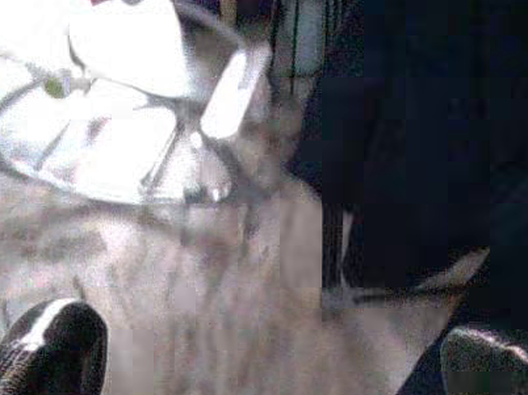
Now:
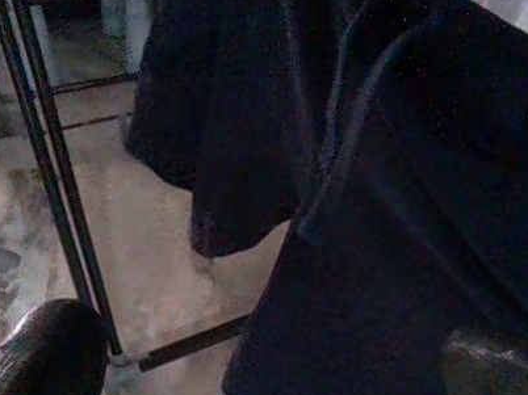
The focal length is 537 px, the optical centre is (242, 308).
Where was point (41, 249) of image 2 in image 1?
[281, 199]
